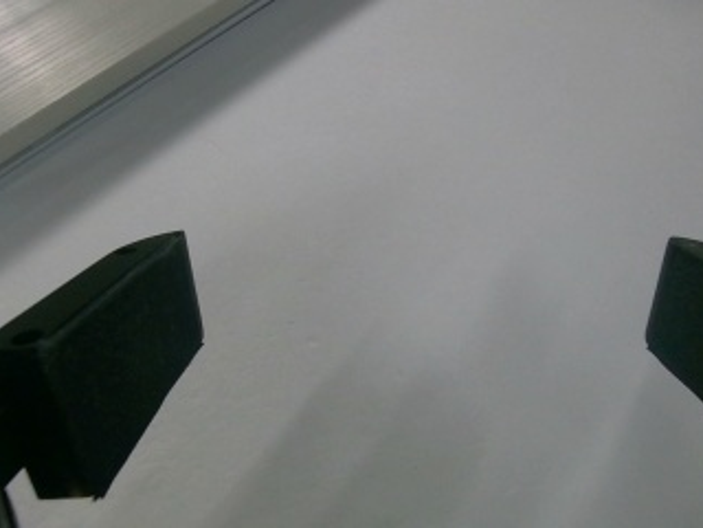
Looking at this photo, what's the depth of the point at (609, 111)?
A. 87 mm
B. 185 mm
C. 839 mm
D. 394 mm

B

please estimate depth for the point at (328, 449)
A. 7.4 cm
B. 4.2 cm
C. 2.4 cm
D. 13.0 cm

D

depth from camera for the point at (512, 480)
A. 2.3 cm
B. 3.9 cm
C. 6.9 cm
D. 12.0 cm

D

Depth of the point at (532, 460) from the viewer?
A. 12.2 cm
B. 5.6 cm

A

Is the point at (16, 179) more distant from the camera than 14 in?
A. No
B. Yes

A

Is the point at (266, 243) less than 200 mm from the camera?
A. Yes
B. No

A

